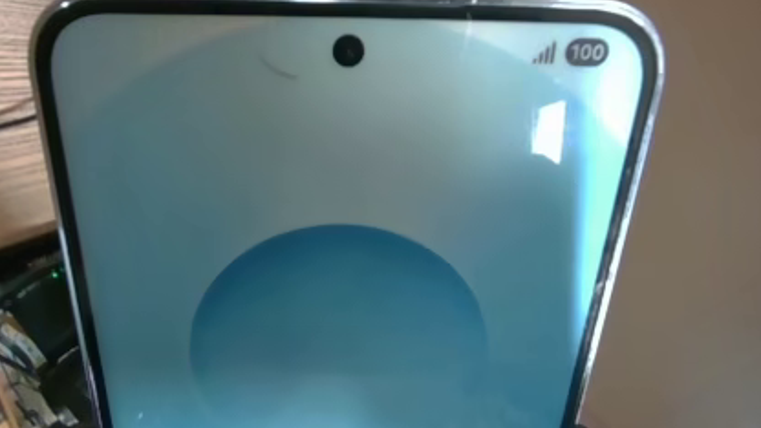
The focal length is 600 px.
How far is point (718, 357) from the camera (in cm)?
81.8
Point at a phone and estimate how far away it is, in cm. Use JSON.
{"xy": [346, 160], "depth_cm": 7.1}
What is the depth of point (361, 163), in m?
0.07
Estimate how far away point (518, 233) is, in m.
0.07
